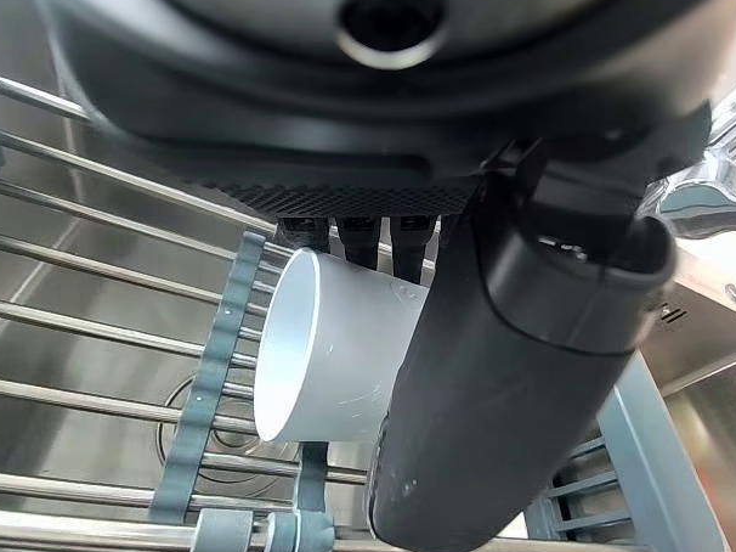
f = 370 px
[request] Tell me if the spot at pixel (635, 345) is beyond 100 mm from the camera. True or false?
[reply] False.
[request] In this picture, how far from the camera is the spot at pixel (692, 371) in mm? Just the number.
[reply] 404
[request] I want to know how far the spot at pixel (655, 27) is from the camera. Answer in mm. Just the number.
[reply] 42
[request] Please report the distance between the lens and the spot at pixel (299, 225). Answer in mm. Just the number.
[reply] 125
[request] Tell me how far into the scene the spot at pixel (249, 291) sits, measured from the camera. Answer in mm. Just the number.
[reply] 217
[request] What's the spatial distance between the spot at pixel (655, 27) and the spot at pixel (460, 439) in mm? Just the number.
[reply] 72
